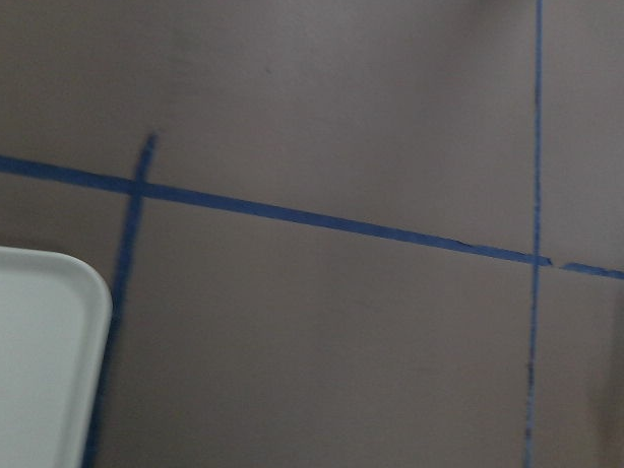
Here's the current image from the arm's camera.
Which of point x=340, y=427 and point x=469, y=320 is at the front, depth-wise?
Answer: point x=340, y=427
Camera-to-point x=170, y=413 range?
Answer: 12.2 inches
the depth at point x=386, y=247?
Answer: 16.2 inches
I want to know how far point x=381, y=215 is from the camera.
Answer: 16.2 inches
